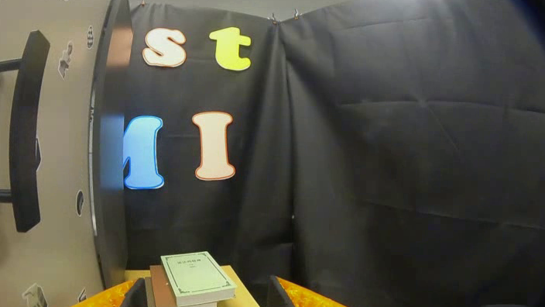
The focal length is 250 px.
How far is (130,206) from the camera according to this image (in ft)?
2.529

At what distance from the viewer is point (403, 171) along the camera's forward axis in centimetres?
70.3

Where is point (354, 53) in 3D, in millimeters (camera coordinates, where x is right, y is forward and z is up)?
(338, 853, 429)

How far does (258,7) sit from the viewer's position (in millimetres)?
1220

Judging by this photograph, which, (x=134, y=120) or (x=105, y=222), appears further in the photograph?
(x=134, y=120)

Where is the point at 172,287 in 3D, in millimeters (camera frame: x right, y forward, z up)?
(-223, 476, -364)

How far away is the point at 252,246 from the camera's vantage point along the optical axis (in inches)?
40.75

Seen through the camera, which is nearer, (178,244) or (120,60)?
(120,60)

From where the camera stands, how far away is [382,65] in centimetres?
77.0

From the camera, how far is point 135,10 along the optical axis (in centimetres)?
81.4

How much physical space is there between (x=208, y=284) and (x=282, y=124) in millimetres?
798

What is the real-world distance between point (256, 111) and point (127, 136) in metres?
0.573

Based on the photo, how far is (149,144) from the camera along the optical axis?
0.828 meters

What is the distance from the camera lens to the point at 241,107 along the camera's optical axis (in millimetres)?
1064

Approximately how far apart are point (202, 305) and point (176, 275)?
12.0 cm

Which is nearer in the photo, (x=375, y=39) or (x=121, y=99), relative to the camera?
(x=121, y=99)

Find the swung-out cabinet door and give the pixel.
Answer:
(18, 150)

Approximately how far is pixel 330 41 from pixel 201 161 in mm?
789
